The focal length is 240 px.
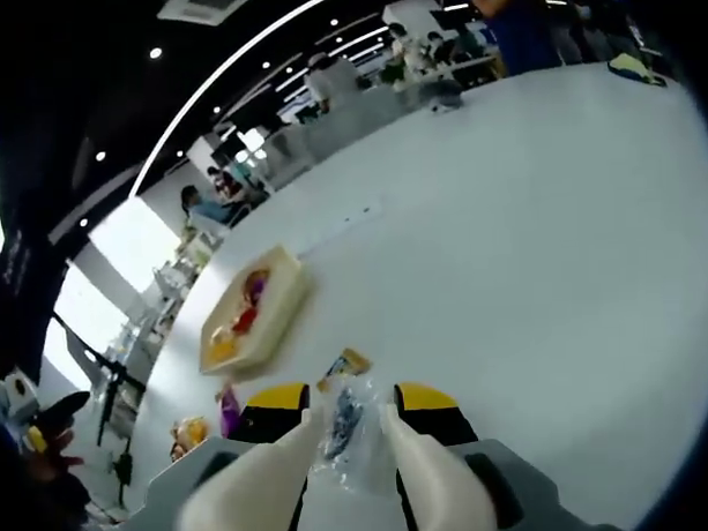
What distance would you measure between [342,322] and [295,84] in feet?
22.15

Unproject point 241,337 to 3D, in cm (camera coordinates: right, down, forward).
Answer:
(-14.5, 9.3, 28.5)

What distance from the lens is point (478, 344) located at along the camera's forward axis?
0.14 m

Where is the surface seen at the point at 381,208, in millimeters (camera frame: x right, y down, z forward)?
(38, -79, 330)

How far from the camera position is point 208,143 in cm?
477.8

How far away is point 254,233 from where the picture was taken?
66.8 cm

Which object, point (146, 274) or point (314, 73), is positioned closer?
point (314, 73)

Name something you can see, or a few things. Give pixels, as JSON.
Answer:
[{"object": "tray", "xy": [282, 289]}, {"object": "clear-wrapped snack", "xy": [347, 431]}]

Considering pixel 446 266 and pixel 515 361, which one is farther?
pixel 446 266

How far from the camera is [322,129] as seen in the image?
87.4 centimetres

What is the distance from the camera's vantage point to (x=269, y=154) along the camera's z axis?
65.82 inches

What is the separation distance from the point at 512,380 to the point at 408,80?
306.5 cm

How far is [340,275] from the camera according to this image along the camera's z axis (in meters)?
0.28

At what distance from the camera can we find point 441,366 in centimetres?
14.0

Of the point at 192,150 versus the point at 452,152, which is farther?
the point at 192,150

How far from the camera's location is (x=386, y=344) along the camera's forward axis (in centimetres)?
17.7

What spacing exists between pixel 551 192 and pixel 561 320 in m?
0.14

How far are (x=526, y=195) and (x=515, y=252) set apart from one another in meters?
0.08
